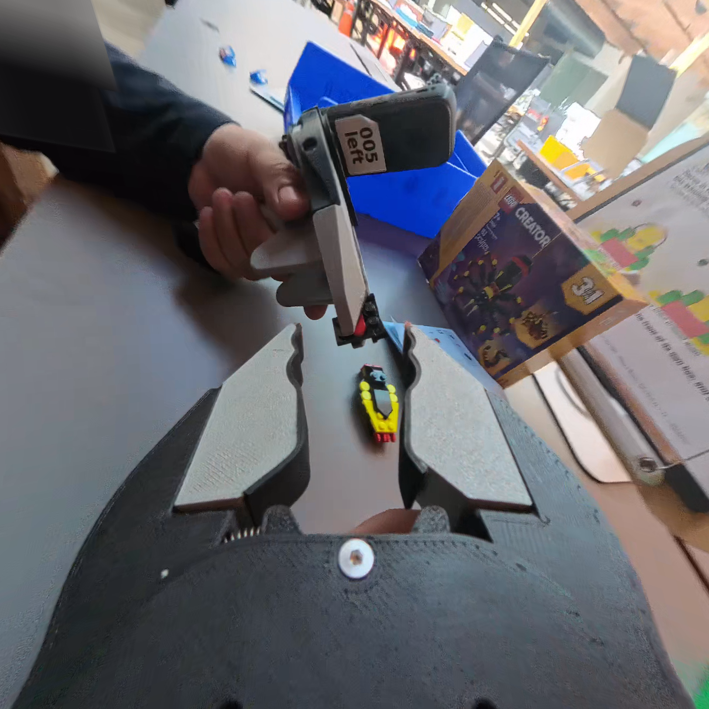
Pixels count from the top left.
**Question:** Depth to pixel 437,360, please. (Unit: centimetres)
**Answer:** About 10.6 cm from the camera.

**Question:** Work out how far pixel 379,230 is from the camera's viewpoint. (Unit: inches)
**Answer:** Its depth is about 16.1 in.

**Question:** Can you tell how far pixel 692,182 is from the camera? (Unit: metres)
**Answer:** Its depth is about 0.284 m.

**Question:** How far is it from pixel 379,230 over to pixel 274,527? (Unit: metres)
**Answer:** I get 0.411 m.

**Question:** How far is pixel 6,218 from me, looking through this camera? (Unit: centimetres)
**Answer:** Pixel 6,218 sits about 79.8 cm away.

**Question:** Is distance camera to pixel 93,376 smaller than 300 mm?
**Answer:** yes

